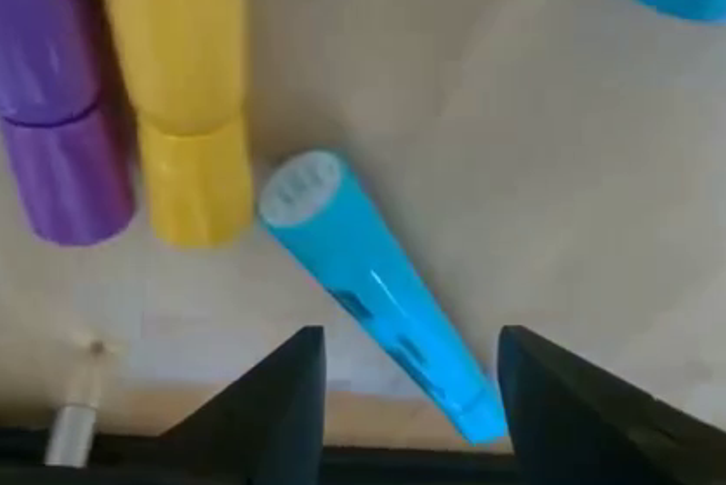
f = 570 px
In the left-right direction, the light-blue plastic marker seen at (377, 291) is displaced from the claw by 0.5 cm to the left.
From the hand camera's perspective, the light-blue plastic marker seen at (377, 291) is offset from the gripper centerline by 1.3 cm up.
